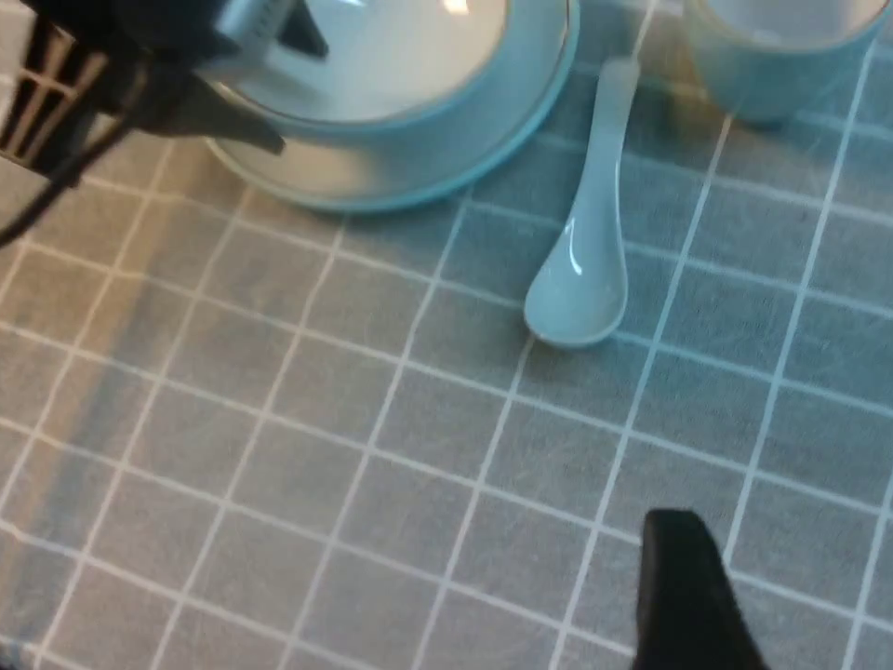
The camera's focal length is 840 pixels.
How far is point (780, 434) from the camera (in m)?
0.325
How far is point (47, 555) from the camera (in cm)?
34.7
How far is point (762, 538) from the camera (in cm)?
31.5
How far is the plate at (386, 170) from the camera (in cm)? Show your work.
Actual size ≈ 13.8 cm
Edge pixels: (269, 191), (569, 68)
Size in the image = √((569 − 269)² + (191 − 68)²) = 324 px
Depth = focal length × actual size ÷ size in the image = 840 × 13.8 ÷ 324 = 35.8 cm
